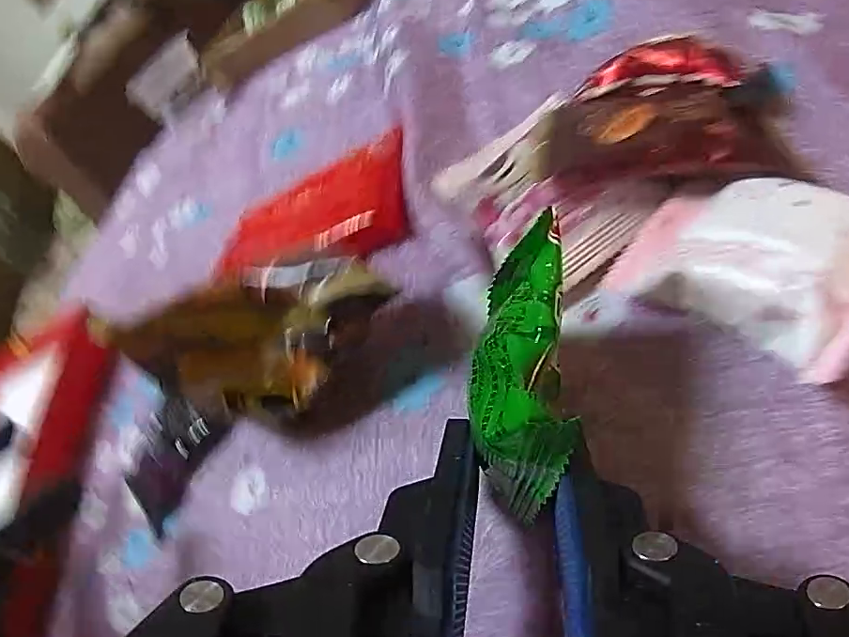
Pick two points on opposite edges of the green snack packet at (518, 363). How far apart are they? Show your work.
Physical span ≈ 5.2 cm
Edges: (507, 255), (534, 516)
Span in the image = sqrt((534 - 507)^2 + (516 - 255)^2) = 262 px
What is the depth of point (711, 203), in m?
0.139
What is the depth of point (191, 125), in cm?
44.8
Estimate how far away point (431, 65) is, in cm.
26.8
